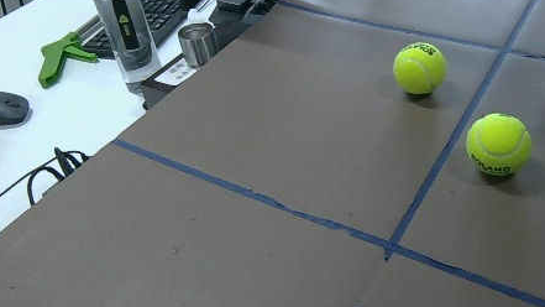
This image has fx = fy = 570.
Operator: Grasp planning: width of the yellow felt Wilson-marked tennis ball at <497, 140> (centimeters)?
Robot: 6.7 centimeters
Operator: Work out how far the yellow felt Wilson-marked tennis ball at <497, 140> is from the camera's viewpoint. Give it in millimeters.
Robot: 609 millimeters
